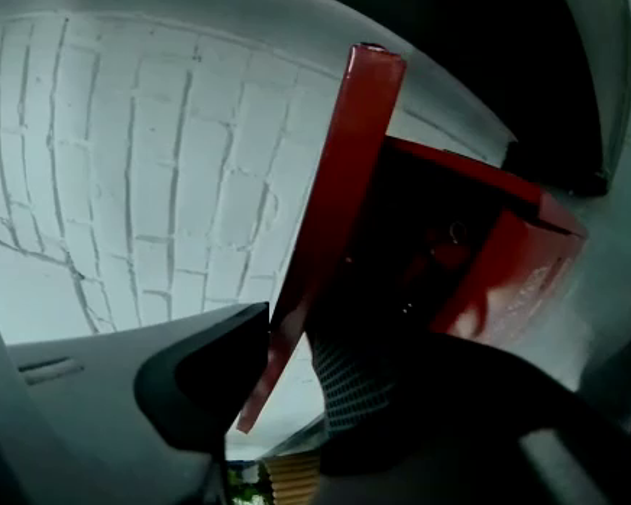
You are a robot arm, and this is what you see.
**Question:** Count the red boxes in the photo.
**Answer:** There is one red box.

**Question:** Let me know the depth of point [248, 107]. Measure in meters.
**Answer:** 0.208

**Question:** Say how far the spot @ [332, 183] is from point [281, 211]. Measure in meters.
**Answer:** 0.247

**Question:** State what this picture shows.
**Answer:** It shows a wide-angle, tilted view of an open red box near a white brick wall, with dark gripper parts in the foreground.

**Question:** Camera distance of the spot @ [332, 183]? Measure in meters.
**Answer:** 0.074

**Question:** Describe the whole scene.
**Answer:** A red box with an open front and a dark interior appears tilted in front of a white-painted brick wall. Dark gripper parts and a dark textured piece reach in from the bottom of the view. A pale surface is at the lower left, and a large black shape is at the upper right.

